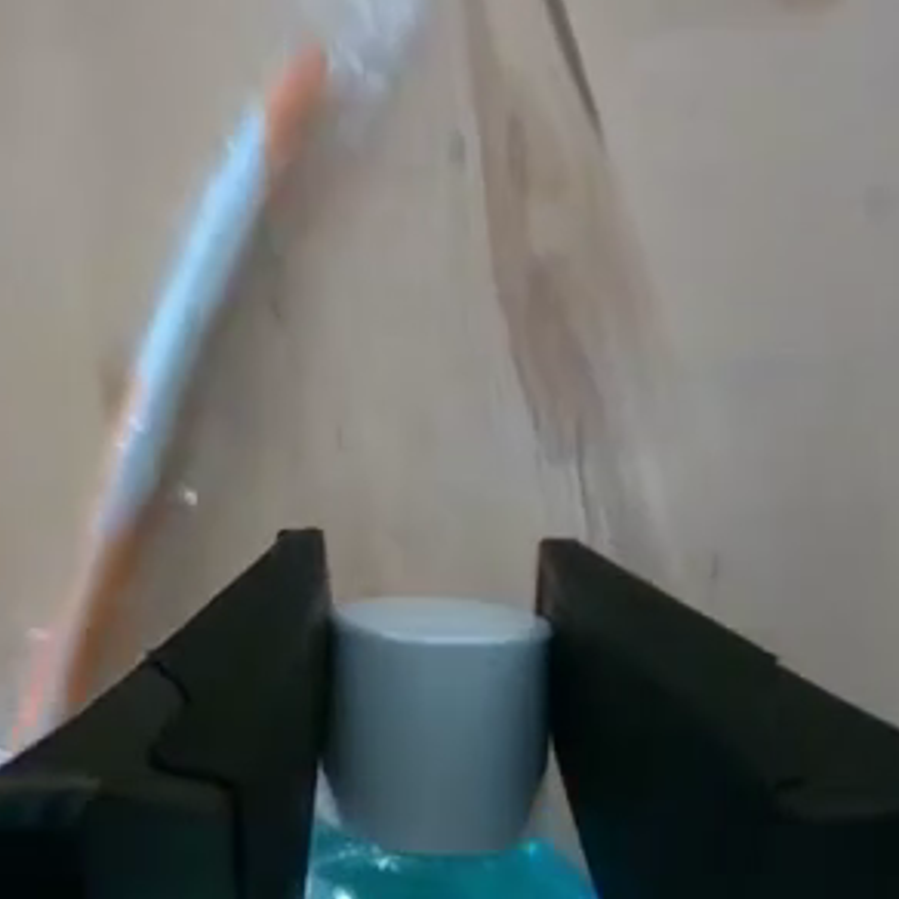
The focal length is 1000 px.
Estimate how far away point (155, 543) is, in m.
0.15
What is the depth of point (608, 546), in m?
0.15
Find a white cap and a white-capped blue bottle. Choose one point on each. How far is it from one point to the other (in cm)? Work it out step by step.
White cap: pixel (438, 657), depth ~ 8.8 cm
White-capped blue bottle: pixel (404, 752), depth ~ 8.9 cm
Offset in the image plane ~ 0.9 cm
Depth offset = 8.9 - 8.8 = 0.1 cm
Total distance = sqrt(offset in the image plane**2 + depth offset**2) = sqrt(0.9**2 + 0.1**2) = 0.9 cm
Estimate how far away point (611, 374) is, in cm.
15.1
